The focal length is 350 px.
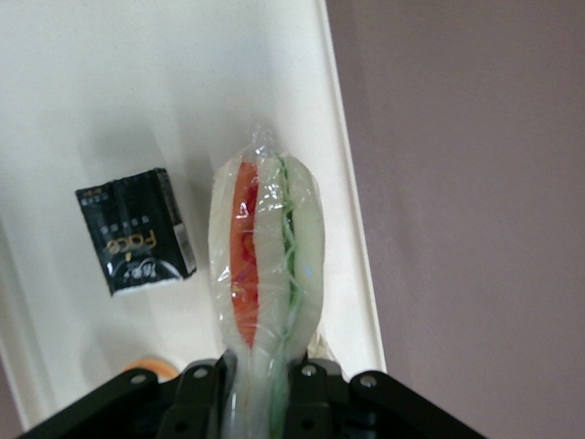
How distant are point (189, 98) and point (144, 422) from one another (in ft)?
0.643

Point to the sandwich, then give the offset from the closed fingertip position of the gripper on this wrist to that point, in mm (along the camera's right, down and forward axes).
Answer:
(266,256), offset (-2, -39, -16)

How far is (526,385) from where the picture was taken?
0.267 meters

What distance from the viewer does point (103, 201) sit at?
215mm

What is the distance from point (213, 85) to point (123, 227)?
0.108 meters

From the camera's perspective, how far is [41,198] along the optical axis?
0.242 meters

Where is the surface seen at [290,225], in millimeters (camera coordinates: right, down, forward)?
(-3, 2, 145)

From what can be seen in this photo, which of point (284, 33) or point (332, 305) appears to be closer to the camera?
point (284, 33)

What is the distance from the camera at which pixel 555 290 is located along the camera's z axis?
0.256m

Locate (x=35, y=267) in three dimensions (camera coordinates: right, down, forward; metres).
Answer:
(-0.187, 0.034, 0.249)

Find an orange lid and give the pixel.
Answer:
[163,368]

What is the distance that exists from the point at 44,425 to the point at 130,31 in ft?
0.751

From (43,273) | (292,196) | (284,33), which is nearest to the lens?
(292,196)

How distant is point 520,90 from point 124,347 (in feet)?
1.089

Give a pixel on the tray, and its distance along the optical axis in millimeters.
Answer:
[109,111], 234 millimeters

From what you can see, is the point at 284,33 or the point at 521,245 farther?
the point at 521,245

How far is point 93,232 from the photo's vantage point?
217 millimetres

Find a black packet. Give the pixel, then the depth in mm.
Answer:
(137, 242), 217 mm

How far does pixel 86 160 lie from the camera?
239mm

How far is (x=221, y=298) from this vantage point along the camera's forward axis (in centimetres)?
14.1

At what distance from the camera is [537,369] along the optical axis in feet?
0.870
